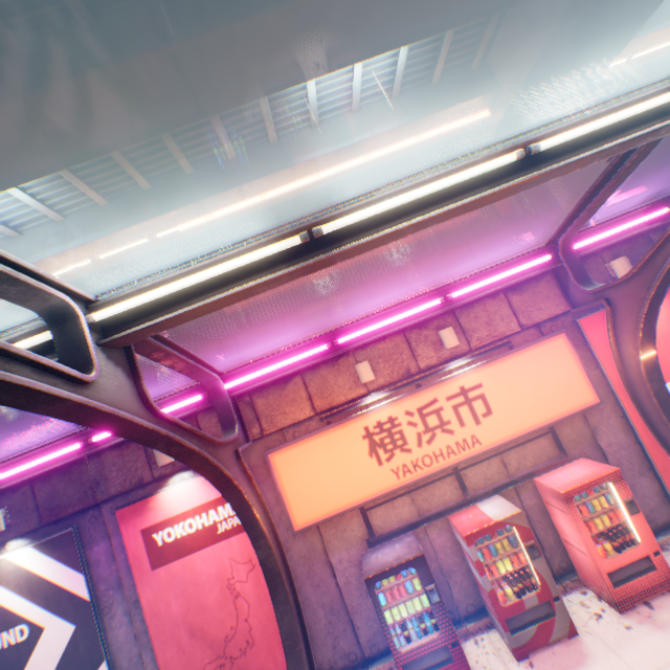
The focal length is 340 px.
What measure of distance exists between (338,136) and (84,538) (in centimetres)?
1475

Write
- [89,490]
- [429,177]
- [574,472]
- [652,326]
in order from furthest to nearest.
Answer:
[89,490], [574,472], [652,326], [429,177]

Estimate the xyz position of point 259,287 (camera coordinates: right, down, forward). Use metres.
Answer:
(-0.77, -0.49, 3.42)

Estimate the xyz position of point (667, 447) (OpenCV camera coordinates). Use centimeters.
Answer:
(583, 197, 588)

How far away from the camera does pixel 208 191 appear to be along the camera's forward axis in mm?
13141

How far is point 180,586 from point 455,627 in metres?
5.36

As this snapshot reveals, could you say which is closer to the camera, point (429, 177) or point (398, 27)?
point (429, 177)

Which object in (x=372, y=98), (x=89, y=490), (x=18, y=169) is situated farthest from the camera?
(x=372, y=98)

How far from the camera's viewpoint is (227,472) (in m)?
4.82

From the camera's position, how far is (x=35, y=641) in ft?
21.0

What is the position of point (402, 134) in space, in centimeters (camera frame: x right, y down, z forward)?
(282, -837, 1398)

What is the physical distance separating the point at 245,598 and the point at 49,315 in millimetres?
6360

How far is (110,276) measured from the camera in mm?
18234

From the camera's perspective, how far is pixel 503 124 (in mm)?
14586

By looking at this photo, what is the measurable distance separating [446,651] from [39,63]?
14.6m

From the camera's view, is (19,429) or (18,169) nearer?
(19,429)

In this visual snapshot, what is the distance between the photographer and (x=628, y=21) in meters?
10.7

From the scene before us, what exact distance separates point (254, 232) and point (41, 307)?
49225mm

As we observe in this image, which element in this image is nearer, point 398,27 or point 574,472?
point 574,472

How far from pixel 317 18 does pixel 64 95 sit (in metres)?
6.41

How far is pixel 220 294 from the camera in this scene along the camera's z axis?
3.45 m

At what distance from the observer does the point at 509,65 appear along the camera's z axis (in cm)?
1280

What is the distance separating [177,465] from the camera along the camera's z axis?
6980 mm
